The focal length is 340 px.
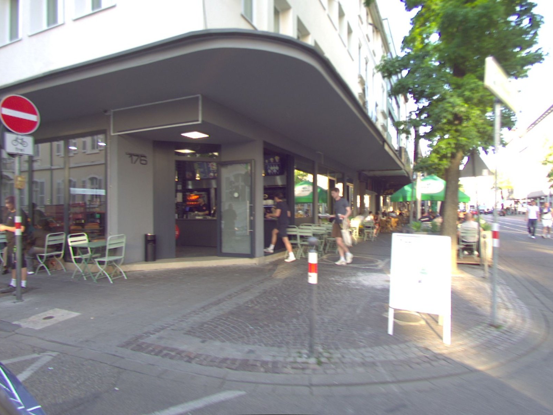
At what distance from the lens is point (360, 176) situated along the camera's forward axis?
19.1m

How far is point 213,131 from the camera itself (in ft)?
24.4

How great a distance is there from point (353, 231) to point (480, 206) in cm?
350

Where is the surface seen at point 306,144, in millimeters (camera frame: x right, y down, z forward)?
(967, -2006, 11328)

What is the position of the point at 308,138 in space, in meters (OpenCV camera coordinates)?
(0.95, -2.00, 10.35)

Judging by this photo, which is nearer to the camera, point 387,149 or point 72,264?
point 72,264

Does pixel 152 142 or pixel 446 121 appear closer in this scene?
pixel 446 121

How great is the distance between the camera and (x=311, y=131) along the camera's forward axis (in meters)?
9.54

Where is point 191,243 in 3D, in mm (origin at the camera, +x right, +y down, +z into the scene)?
(-2841, 1159, 11513)

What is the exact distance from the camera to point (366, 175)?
68.2ft

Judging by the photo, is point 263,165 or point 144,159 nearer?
point 144,159

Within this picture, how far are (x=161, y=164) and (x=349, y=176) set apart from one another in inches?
438

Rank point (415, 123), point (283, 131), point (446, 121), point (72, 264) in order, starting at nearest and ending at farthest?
point (446, 121)
point (72, 264)
point (415, 123)
point (283, 131)

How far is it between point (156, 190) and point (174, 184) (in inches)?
17.3

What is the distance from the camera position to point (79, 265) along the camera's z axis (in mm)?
7799

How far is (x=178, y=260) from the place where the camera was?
8.28 meters

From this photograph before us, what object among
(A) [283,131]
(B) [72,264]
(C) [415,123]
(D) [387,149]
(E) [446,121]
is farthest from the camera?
(D) [387,149]

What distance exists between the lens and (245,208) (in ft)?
28.1

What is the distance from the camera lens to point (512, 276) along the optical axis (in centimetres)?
790

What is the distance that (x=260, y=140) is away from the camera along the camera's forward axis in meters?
8.54

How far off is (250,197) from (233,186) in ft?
1.83

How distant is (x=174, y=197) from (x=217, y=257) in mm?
1774

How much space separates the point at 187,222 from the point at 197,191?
10.8 feet
